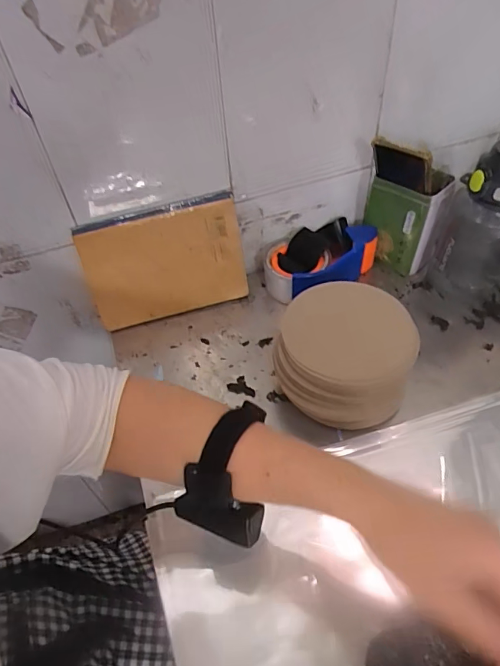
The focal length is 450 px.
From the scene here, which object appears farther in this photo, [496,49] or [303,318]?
[496,49]

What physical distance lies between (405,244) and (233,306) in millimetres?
252

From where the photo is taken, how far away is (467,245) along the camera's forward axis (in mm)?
614

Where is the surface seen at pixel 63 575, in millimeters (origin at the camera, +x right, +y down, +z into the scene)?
(-181, 236, 421)

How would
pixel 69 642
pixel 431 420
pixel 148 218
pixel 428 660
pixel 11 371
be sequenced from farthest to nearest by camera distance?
pixel 148 218, pixel 431 420, pixel 69 642, pixel 428 660, pixel 11 371

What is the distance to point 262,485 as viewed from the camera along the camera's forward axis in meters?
0.313

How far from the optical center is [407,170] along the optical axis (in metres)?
0.572

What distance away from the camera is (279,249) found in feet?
2.154

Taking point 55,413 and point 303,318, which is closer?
point 55,413

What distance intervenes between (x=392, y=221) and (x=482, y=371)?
256 millimetres

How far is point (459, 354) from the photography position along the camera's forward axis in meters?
0.590

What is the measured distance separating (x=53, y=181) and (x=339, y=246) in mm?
385

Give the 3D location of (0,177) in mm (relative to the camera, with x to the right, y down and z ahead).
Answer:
(-276, -171, 497)

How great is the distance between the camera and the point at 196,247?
0.616 metres

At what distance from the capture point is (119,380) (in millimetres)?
352

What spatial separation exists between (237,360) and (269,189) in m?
0.234

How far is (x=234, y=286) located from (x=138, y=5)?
33.2cm

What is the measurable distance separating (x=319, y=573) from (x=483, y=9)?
0.703 metres

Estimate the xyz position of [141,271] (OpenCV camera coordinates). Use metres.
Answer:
(-0.147, -0.082, 0.611)

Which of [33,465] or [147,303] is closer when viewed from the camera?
[33,465]

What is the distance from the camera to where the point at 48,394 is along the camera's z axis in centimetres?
29.0

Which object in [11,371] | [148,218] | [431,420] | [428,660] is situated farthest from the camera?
[148,218]

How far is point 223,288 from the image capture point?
0.648 m
